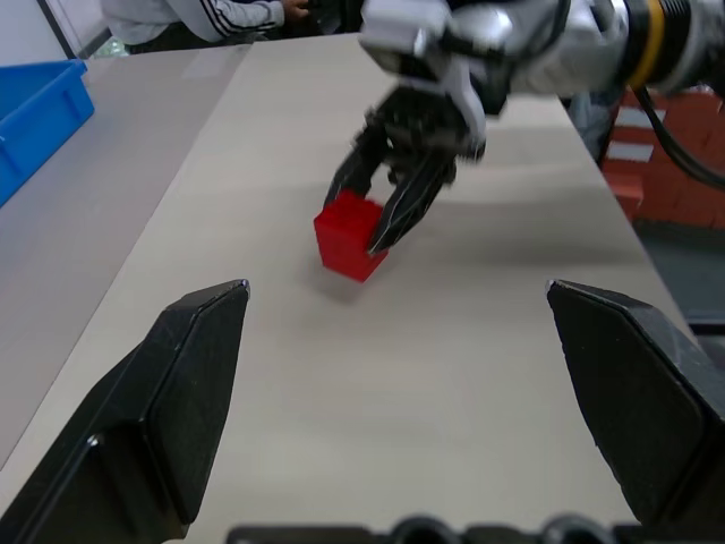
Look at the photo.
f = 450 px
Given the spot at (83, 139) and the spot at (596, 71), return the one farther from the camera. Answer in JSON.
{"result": "spot at (83, 139)"}
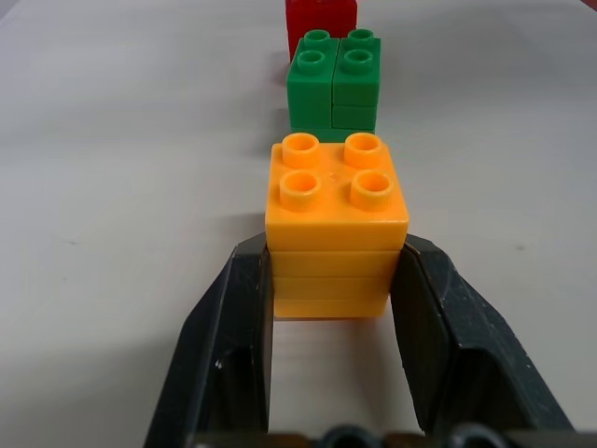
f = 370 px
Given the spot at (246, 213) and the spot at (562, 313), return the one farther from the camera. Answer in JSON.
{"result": "spot at (246, 213)"}
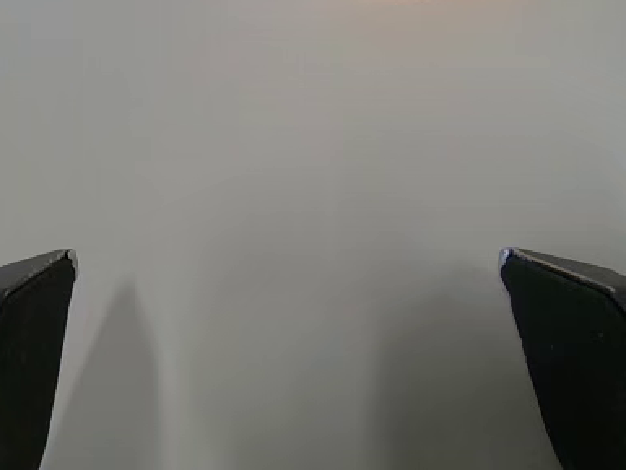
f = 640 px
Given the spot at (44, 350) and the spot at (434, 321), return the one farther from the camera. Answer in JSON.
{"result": "spot at (434, 321)"}
